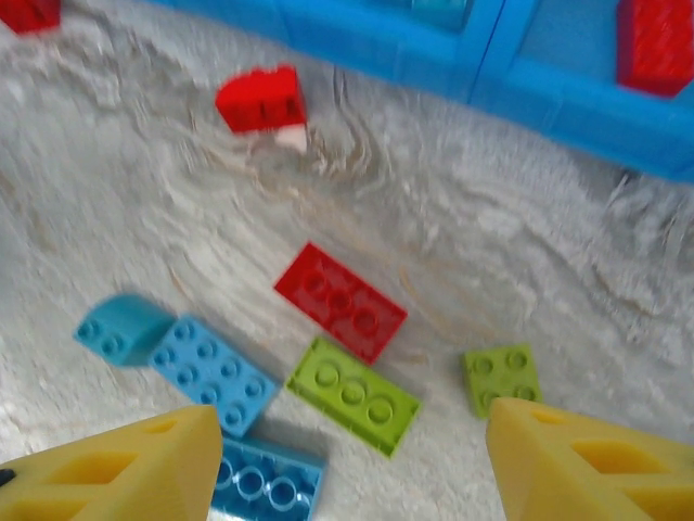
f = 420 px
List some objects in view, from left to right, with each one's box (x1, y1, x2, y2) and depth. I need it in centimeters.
- light blue toy brick: [73, 294, 176, 367], 21.4 cm
- light blue toy brick: [150, 315, 278, 437], 21.6 cm
- light blue toy brick: [211, 436, 325, 521], 20.0 cm
- red toy brick: [216, 65, 307, 134], 23.4 cm
- red toy brick: [274, 242, 408, 365], 21.4 cm
- lime green toy brick: [286, 338, 421, 458], 21.0 cm
- lime green toy brick: [461, 344, 542, 418], 20.1 cm
- red toy brick: [617, 0, 694, 98], 23.1 cm

